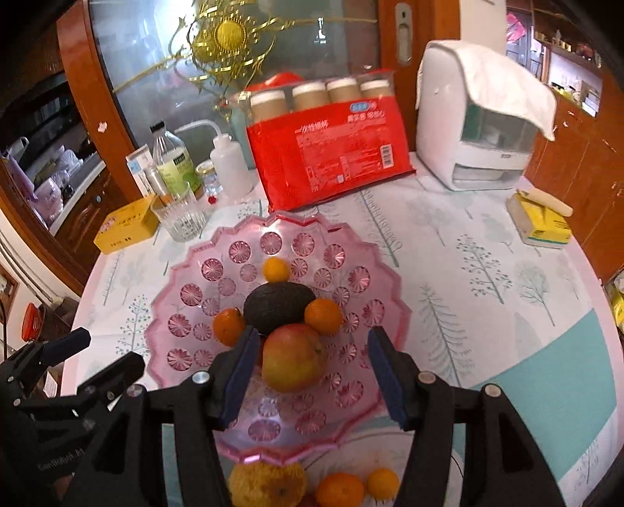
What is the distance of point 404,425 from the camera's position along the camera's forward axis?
62mm

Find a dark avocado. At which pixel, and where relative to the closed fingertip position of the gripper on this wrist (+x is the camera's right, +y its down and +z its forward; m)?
(279, 306), offset (-0.035, 0.003, 0.110)

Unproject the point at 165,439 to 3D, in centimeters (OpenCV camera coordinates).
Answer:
(-18.4, 21.4, 19.7)

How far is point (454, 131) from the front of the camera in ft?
0.981

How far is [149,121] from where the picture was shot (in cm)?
38.1

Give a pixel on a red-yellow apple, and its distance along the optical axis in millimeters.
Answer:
(293, 359), 191 millimeters

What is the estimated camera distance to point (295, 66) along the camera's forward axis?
1.177 feet

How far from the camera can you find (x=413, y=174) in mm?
439

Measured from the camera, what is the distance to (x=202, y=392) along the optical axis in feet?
0.222

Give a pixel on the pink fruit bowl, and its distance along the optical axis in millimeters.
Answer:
[183, 273], 270 millimeters

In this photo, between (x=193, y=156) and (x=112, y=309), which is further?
(x=193, y=156)

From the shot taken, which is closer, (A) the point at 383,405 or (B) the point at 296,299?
(A) the point at 383,405

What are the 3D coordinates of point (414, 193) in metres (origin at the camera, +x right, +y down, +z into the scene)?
(0.191, -0.141, 0.403)

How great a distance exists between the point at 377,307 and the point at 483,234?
0.268 metres

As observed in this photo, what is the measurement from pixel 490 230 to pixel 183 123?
2.225 ft

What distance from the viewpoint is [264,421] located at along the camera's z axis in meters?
0.185

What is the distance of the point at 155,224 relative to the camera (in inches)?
16.94

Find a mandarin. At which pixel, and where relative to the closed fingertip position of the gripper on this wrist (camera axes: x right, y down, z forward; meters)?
(229, 327), offset (-0.091, 0.027, 0.112)

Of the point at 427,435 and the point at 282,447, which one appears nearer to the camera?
the point at 427,435

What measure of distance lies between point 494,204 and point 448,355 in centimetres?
34.2

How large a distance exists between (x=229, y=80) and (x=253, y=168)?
8.33 inches

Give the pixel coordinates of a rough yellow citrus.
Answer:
(267, 484)
